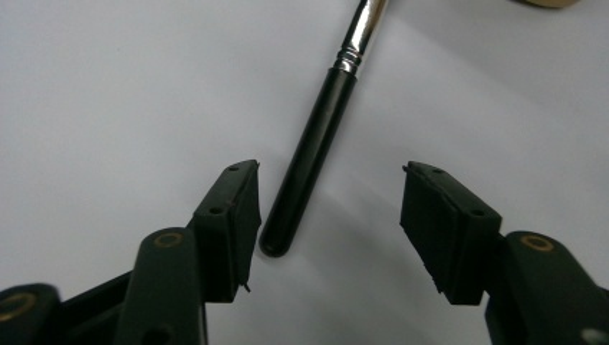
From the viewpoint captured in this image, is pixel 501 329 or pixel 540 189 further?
pixel 540 189

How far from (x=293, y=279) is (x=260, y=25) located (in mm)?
107

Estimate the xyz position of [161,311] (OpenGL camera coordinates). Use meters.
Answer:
(-0.021, -0.021, -0.046)

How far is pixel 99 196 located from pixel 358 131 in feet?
0.356

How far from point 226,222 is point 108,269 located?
8.7 centimetres

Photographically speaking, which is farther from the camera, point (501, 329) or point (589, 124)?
point (589, 124)

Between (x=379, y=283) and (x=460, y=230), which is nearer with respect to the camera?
(x=460, y=230)

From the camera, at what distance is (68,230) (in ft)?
0.411

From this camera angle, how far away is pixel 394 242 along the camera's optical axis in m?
0.119

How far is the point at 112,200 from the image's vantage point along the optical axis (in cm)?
12.6

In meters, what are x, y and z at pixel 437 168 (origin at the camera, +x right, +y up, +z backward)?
(0.039, 0.001, -0.091)

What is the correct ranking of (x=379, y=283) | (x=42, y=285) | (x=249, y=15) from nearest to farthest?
(x=42, y=285), (x=379, y=283), (x=249, y=15)

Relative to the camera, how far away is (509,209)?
4.68 inches

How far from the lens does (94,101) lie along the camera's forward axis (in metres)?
0.133

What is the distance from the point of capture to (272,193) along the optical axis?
12.3 centimetres

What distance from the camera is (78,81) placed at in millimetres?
135

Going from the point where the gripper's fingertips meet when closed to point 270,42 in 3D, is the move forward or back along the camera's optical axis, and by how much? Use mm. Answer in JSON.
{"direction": "forward", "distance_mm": 21}

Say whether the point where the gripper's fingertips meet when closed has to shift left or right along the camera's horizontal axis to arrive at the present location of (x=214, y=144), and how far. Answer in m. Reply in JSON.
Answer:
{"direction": "left", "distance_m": 0.045}

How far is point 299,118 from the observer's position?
0.419 ft

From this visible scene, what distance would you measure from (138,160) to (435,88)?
0.126 metres

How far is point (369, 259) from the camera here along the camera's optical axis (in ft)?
0.387

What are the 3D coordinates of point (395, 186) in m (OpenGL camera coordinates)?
(0.036, -0.006, -0.122)

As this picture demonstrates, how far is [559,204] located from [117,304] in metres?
0.147

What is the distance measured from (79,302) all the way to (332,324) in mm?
83

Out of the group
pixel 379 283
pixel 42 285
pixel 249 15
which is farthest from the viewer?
pixel 249 15

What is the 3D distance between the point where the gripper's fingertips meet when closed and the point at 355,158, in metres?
0.020

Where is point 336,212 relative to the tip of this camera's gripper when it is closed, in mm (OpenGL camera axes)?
(4, -9, -9)
